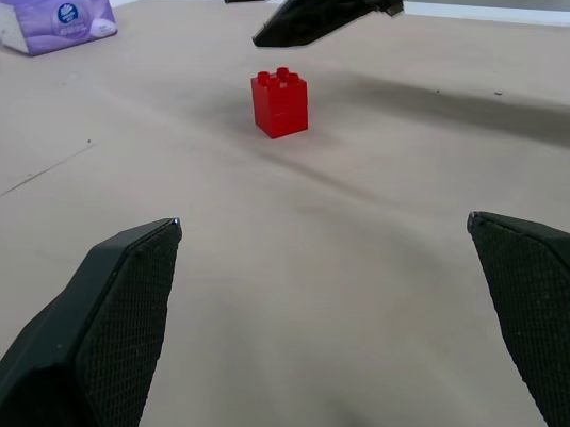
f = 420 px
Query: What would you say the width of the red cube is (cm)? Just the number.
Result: 4.0
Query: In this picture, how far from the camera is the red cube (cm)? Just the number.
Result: 29.1
